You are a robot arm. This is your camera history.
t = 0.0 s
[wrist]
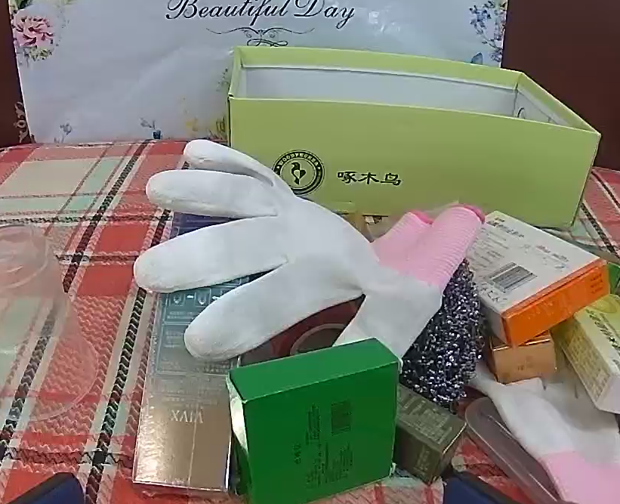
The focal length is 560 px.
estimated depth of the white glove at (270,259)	24.4 cm
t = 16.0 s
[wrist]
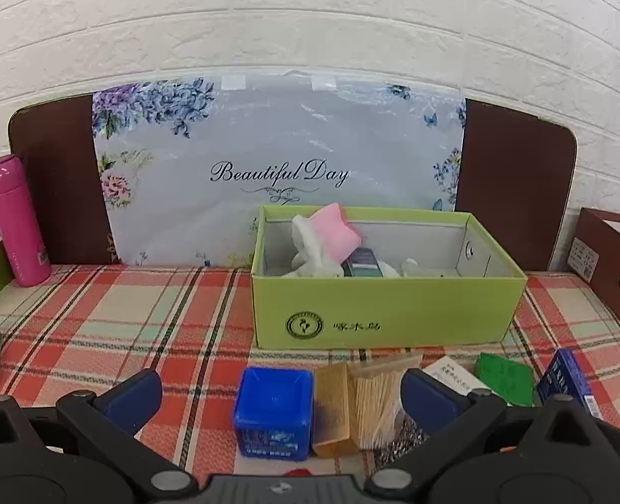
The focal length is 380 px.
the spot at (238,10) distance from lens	39.1 cm
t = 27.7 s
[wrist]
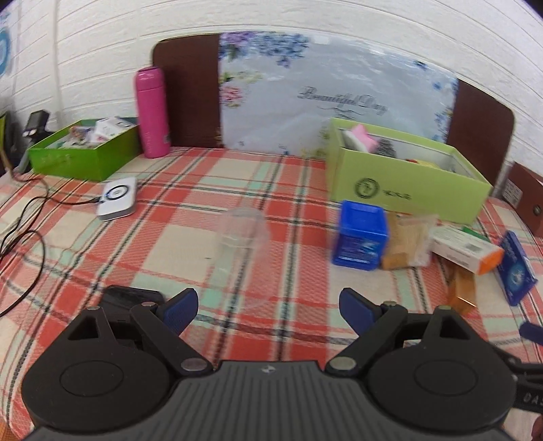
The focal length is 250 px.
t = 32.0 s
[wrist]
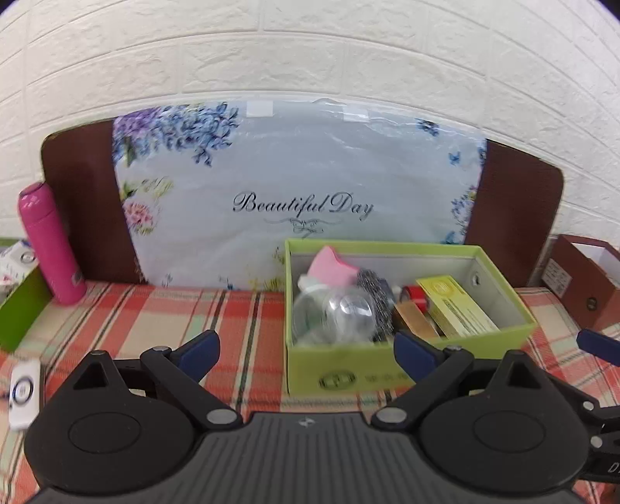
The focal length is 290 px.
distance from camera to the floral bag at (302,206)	34.9 cm
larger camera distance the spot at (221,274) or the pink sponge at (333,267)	the spot at (221,274)
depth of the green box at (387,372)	25.5 cm
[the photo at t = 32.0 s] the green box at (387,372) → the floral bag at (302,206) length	21.6 cm
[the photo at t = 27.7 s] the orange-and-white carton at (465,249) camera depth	23.3 cm
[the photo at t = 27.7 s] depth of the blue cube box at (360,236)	24.5 cm
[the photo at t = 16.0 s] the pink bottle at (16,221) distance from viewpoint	40.7 cm
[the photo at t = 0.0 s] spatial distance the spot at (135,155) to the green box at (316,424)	37.3 cm
